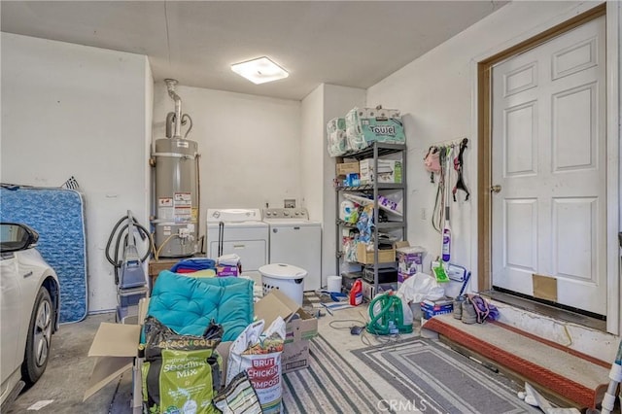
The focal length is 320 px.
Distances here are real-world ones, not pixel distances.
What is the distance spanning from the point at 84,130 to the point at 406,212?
3411 mm

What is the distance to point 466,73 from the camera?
2.83 metres

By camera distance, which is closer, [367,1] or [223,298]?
[223,298]

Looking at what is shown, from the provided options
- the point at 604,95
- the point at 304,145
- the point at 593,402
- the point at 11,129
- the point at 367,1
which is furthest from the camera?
the point at 304,145

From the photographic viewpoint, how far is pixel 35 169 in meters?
3.00

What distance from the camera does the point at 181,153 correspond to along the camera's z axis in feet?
12.2

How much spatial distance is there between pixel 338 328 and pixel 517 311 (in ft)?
4.54

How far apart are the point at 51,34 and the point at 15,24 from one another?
0.82 ft

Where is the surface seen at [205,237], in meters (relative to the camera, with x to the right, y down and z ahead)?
(-1.38, 0.40, 4.21)

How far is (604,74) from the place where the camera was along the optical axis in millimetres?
1975

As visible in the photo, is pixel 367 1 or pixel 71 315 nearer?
pixel 367 1

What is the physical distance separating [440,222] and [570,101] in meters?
1.36

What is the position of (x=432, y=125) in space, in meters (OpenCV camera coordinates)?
(1.21, -0.81, 3.19)

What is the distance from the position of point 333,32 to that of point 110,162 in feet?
8.22

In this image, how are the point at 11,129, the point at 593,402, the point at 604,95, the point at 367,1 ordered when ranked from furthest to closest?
the point at 11,129, the point at 367,1, the point at 604,95, the point at 593,402

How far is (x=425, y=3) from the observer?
2.45 m

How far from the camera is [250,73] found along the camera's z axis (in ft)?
12.0

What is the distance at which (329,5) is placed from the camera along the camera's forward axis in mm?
2469

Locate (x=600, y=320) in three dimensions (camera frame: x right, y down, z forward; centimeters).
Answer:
(182, 71, 202)

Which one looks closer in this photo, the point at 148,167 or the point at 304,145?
the point at 148,167

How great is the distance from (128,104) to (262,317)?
2.59 meters

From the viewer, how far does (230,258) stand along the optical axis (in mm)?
3016

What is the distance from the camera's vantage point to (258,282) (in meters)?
3.70
